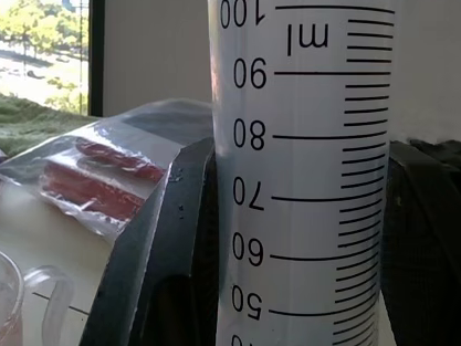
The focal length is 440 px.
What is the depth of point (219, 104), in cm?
7.7
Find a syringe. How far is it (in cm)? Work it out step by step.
Pixel: (302, 194)
Edges: (213, 126), (388, 126)
Apparent span = 388 - 213 = 175 px
True span ≈ 3.0 cm
Distance = focal length · true span / apparent span = 440 · 3.0 / 175 = 7.5 cm
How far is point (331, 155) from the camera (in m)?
0.070
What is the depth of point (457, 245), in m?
0.060
